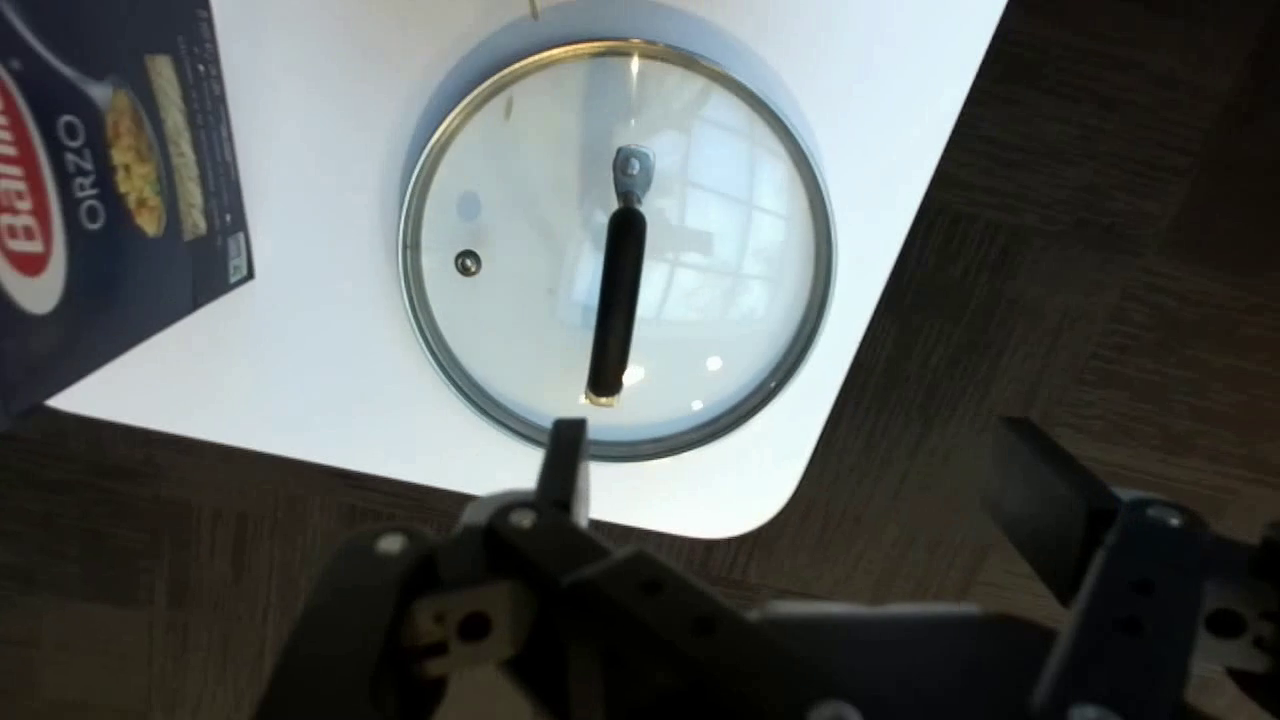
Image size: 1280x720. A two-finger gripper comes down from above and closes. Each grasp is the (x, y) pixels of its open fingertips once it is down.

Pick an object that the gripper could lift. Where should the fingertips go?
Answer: [[568, 277], [666, 291]]

